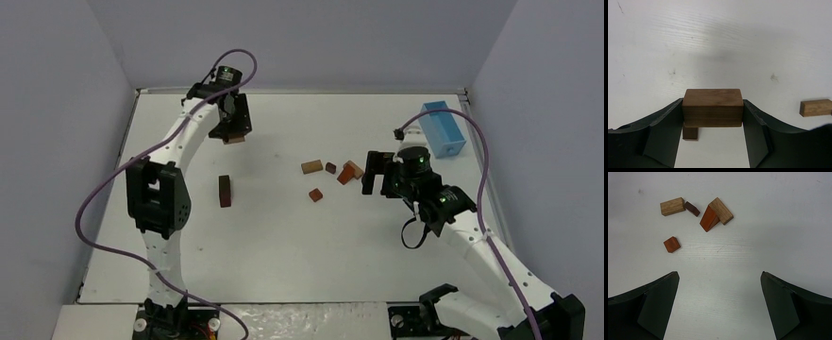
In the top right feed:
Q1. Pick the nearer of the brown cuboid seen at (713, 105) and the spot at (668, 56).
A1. the brown cuboid seen at (713, 105)

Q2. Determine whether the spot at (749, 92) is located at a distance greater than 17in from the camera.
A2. no

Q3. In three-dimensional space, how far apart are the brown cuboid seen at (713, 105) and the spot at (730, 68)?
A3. 5.6in

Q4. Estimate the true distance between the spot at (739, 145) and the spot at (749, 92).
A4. 5.2in

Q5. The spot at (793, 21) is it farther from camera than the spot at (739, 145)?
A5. no

